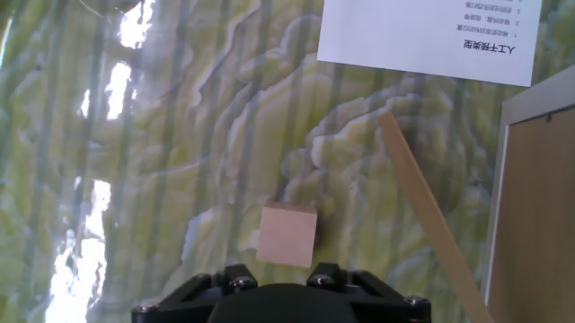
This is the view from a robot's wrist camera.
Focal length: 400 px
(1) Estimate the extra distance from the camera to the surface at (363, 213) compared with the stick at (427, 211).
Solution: Approximately 6.6 centimetres
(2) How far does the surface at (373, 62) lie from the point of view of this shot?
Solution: Approximately 39.6 centimetres
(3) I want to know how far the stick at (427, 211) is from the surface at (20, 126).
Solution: Approximately 39.1 centimetres
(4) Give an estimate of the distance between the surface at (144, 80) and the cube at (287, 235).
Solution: Approximately 20.6 centimetres
